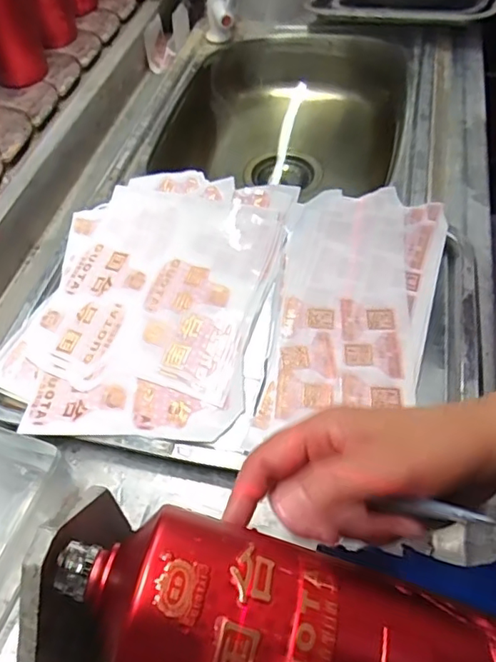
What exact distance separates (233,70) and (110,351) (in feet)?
2.028

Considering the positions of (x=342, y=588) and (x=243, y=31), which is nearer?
(x=342, y=588)

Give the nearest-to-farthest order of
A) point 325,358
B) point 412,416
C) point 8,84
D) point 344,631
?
point 344,631
point 412,416
point 325,358
point 8,84

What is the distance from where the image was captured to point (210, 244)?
1.808 ft

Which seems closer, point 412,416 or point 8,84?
point 412,416

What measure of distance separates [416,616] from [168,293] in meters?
0.341

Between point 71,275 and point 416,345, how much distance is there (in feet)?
1.040

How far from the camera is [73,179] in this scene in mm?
676

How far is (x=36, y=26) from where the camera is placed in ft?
2.398

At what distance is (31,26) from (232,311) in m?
0.518

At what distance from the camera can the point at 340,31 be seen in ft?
2.682

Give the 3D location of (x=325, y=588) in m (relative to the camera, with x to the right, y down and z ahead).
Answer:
(0.032, 0.109, 0.233)

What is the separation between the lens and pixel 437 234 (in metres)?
0.531

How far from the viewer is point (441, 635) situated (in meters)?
0.242

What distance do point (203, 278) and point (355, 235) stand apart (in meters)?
0.148

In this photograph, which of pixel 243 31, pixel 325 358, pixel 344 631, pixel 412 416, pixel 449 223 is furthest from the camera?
pixel 243 31

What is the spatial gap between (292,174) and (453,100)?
0.654 feet

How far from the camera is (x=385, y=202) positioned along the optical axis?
1.786 feet

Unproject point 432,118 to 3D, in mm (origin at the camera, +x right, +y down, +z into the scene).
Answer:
(206, -240, 673)

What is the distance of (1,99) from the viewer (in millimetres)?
709

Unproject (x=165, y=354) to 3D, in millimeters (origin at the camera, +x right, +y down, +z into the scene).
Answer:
(-71, 20, 463)

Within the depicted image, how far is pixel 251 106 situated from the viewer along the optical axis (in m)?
0.816

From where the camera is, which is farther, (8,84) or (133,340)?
(8,84)
